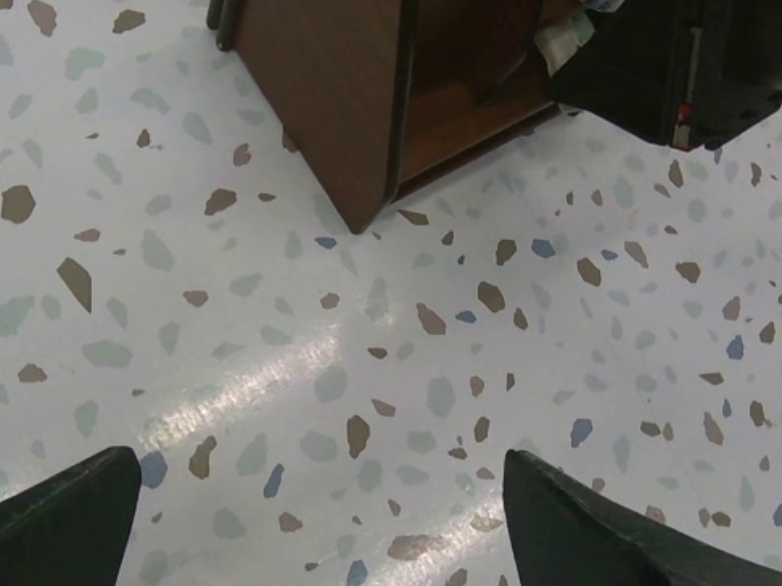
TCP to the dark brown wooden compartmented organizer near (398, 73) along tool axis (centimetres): 16.1
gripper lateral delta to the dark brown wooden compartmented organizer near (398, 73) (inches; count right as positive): +1.0
